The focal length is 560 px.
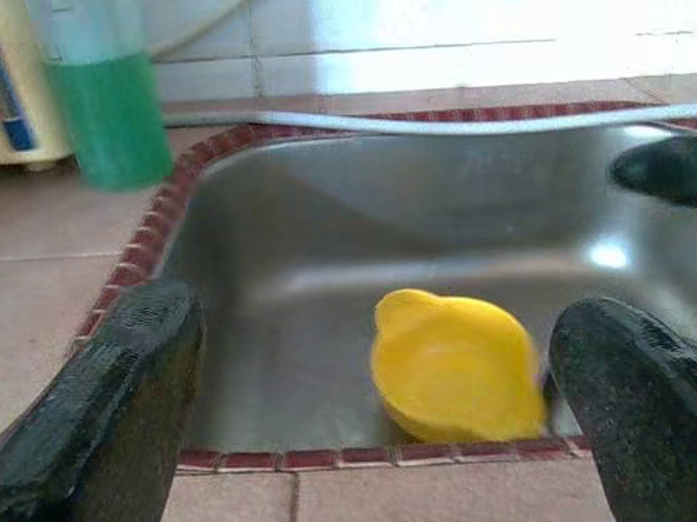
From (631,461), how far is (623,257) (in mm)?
456

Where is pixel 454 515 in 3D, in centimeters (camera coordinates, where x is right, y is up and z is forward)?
(3.2, -7.7, 16.4)

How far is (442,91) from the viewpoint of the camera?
513mm

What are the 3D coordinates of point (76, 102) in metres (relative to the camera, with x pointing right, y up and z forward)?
(-0.162, 0.094, 0.332)

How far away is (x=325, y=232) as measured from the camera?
493 mm

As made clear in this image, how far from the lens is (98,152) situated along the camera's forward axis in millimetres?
349

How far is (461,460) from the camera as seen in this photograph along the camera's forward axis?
0.592 feet

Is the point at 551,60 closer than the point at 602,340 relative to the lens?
No

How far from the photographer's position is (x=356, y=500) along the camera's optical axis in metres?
0.170

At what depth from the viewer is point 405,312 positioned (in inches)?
16.28

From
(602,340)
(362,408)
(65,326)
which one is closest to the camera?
(602,340)

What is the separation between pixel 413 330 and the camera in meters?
0.405

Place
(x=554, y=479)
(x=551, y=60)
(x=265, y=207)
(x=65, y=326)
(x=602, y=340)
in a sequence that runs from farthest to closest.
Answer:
1. (x=551, y=60)
2. (x=265, y=207)
3. (x=65, y=326)
4. (x=554, y=479)
5. (x=602, y=340)

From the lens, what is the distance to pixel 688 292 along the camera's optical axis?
0.437 metres

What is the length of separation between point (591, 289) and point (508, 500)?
1.213ft

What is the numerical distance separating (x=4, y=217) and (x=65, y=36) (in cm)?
11.6

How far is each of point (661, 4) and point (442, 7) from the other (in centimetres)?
19.3

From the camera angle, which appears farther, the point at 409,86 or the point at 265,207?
the point at 409,86

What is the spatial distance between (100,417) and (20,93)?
342 millimetres

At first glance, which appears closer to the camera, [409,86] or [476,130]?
[476,130]

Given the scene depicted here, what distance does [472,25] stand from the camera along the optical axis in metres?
0.496

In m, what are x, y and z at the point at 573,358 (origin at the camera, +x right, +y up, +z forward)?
(0.039, -0.017, 0.095)

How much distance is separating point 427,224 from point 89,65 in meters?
0.293
